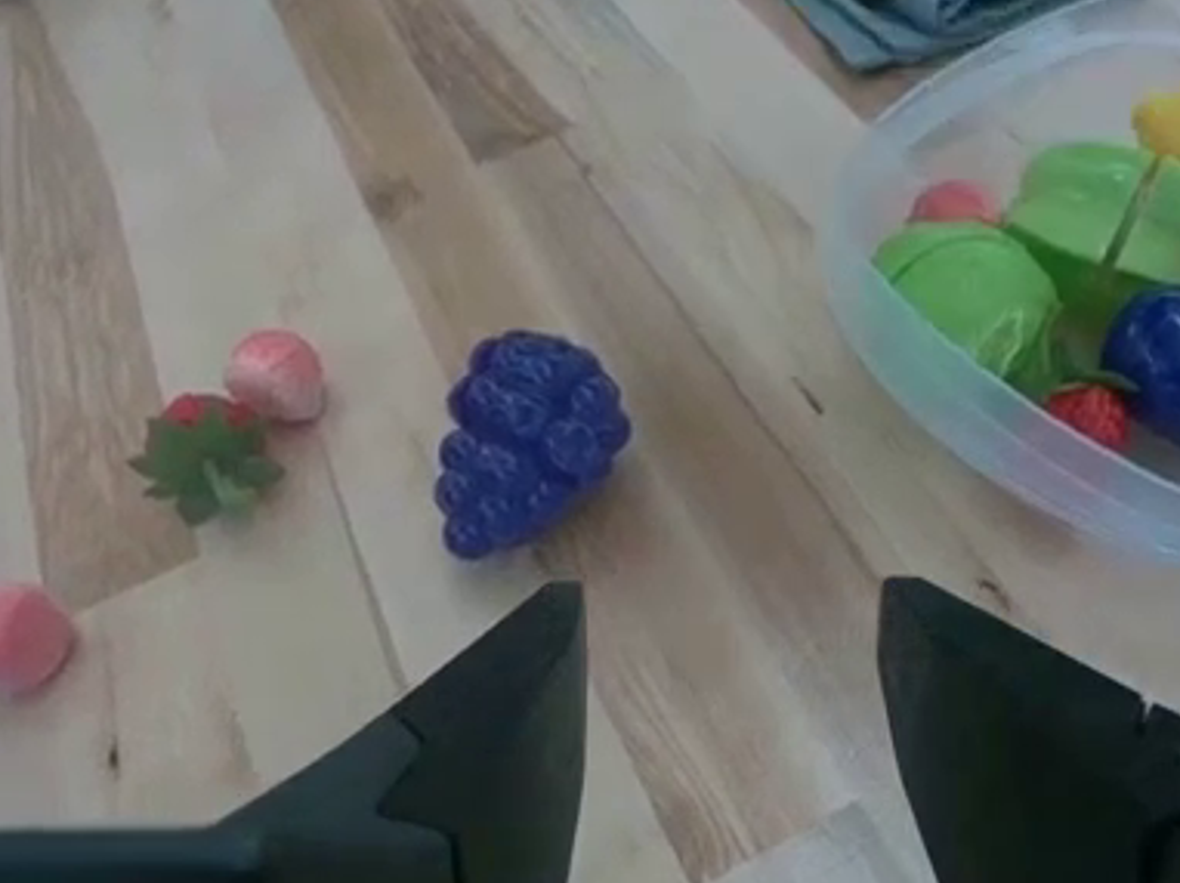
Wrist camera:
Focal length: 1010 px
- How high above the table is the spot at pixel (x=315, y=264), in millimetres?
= 0
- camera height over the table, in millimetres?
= 245
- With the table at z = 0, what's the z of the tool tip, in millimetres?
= 144
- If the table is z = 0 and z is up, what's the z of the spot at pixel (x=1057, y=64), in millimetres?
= 41
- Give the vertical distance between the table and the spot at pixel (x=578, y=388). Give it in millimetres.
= 41
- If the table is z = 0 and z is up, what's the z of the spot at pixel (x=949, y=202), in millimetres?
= 32
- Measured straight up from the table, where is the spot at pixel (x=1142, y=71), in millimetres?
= 35
